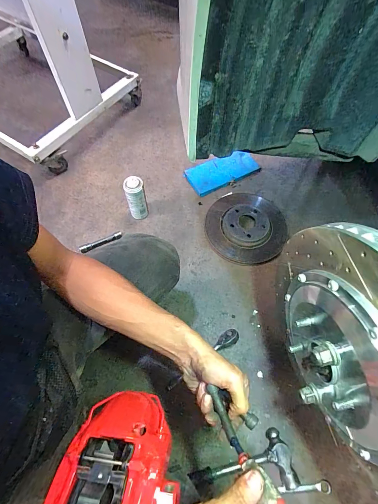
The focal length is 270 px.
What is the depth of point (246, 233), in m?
0.939
